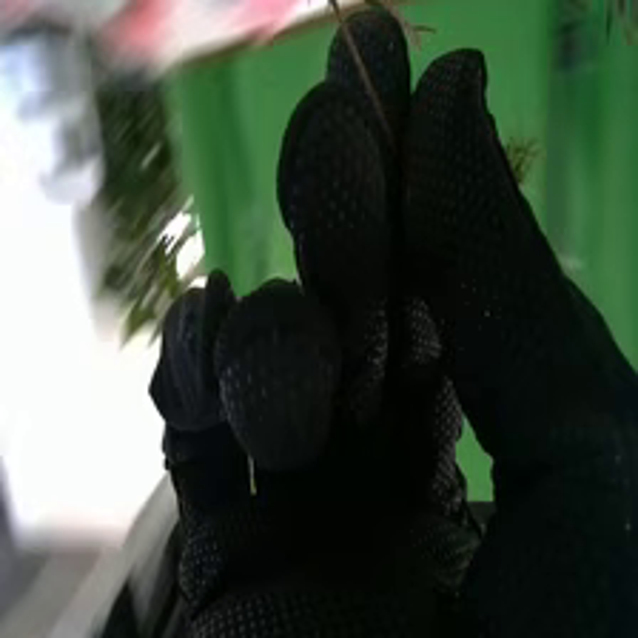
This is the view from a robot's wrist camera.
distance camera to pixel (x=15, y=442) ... 2.57 m
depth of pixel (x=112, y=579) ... 2.52 m
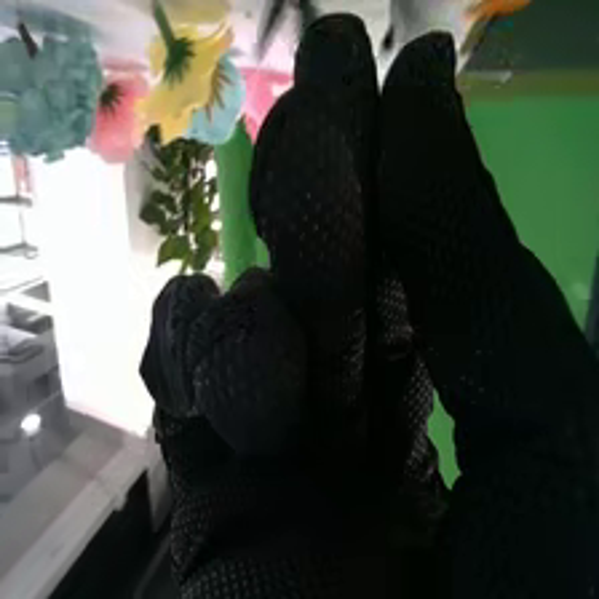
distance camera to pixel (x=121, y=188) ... 2.49 m
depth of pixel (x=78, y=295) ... 2.74 m
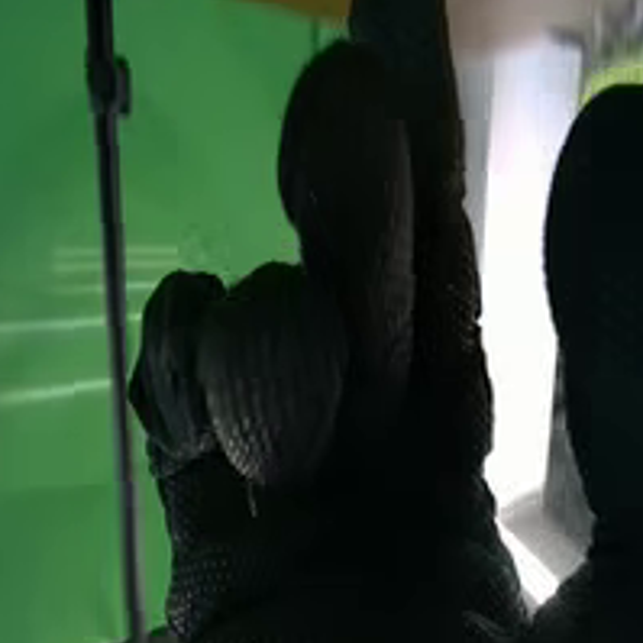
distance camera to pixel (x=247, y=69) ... 1.20 m
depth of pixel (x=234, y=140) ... 1.21 m
